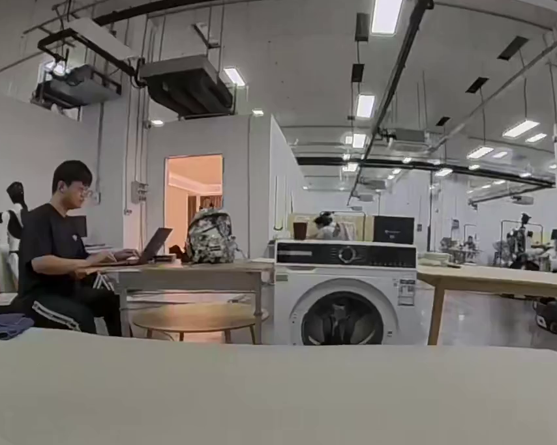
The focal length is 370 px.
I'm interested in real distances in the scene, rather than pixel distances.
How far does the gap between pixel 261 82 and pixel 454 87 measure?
15.791ft

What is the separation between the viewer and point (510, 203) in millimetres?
7354

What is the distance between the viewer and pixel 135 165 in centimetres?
647.9

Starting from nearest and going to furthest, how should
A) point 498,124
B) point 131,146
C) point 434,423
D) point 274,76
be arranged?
point 434,423 → point 131,146 → point 498,124 → point 274,76

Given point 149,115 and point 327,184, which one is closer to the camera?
point 149,115

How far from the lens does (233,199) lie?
6710 millimetres

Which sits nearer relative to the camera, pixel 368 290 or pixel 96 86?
pixel 368 290

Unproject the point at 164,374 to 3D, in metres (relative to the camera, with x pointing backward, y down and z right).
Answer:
(-0.737, 0.324, -0.254)

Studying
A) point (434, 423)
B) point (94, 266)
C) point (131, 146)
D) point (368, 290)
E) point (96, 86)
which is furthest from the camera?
point (131, 146)

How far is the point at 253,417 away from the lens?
55.3 centimetres

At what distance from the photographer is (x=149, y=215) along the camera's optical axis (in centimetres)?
688.5

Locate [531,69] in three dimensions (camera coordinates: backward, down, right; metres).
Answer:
(-5.589, -3.152, 4.496)

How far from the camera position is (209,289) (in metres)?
1.73

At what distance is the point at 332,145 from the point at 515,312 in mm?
5786

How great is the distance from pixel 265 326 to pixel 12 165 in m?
4.91

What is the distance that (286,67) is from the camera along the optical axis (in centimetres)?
890.4

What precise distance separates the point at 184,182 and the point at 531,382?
7.29m

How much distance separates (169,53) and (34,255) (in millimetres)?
6511

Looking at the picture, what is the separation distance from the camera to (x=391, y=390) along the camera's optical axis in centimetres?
66.4

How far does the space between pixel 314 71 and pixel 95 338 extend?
8.97 metres

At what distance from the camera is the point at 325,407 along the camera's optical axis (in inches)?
23.42

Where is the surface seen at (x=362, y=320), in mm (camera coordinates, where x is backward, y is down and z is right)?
(-1548, 416, 368)

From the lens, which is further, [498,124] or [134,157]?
[498,124]
